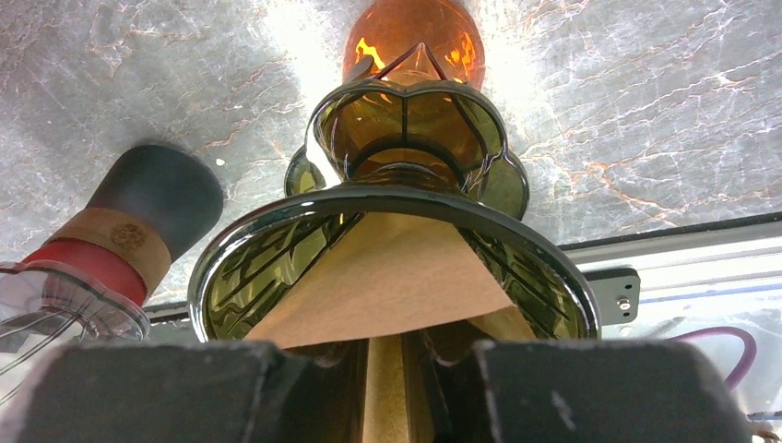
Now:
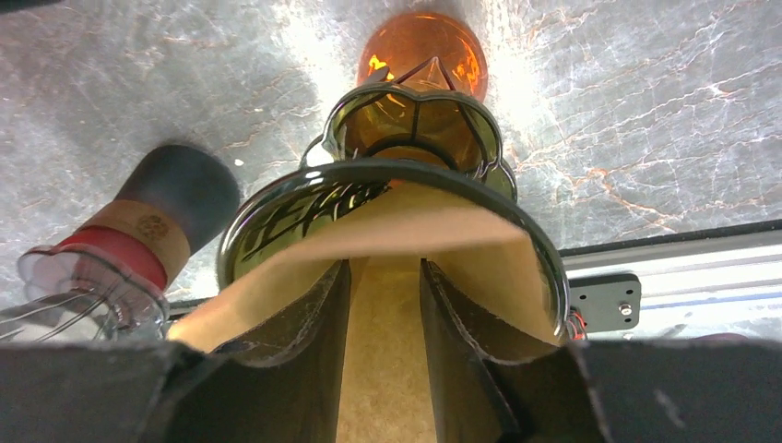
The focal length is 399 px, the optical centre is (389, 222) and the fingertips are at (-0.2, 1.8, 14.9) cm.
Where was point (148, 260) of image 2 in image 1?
[123, 273]
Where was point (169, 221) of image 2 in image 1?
[146, 229]
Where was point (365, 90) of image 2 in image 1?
[348, 90]
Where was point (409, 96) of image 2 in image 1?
[395, 92]
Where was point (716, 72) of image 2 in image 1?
[724, 60]
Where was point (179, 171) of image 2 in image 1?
[155, 173]
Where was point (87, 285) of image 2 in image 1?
[57, 303]
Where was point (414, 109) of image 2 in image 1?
[402, 106]
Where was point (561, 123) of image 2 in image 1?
[559, 116]
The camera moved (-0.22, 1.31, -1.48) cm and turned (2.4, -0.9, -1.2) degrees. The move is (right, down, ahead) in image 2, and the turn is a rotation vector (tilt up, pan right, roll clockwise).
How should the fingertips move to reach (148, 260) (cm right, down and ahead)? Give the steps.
Match in image 1: (123, 273)
Lens distortion: small
Corrected for the turn = (123, 273) rotated by (-2.4, 0.9, 1.2) degrees = (129, 284)
Disparity in y = 284 - 260 = 24 px
Pixels from centre = 284 - 222 = 62 px
Depth = (focal length * move down - pixels from centre * move ahead) / disparity = (399 * 1.31 - 62 * (-1.48)) / 24 = (522.69 - (-91.76)) / 24 = 614.45 / 24 = 25.6 cm
Right of the camera ≈ -15.7 cm
Down from the camera ≈ 2.5 cm
Offset = (right, down, depth) - fingertips = (-15.7, 2.5, 25.6) - (-0.2, 1.8, 14.9) = (-15.5, 0.7, 10.7) cm
Is that point where the fingertips would close? no
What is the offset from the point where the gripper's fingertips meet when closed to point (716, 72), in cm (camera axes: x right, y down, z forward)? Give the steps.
Match in image 1: (724, 60)
Lens distortion: small
Corrected for the turn = (724, 60) rotated by (-2.4, 0.9, 1.2) degrees = (733, 84)
Disparity in x = 733 - 716 = 17 px
Pixels from centre = 733 - 389 = 344 px
Depth = (focal length * move right - pixels from centre * move ahead) / disparity = (399 * (-0.22) - 344 * (-1.48)) / 17 = (-87.78 - (-509.12)) / 17 = 421.34 / 17 = 24.8 cm
Right of the camera ≈ 20.6 cm
Down from the camera ≈ -9.4 cm
Offset = (right, down, depth) - fingertips = (20.6, -9.4, 24.8) - (-0.2, 1.8, 14.9) = (20.8, -11.2, 9.9) cm
Is that point where the fingertips would close? no
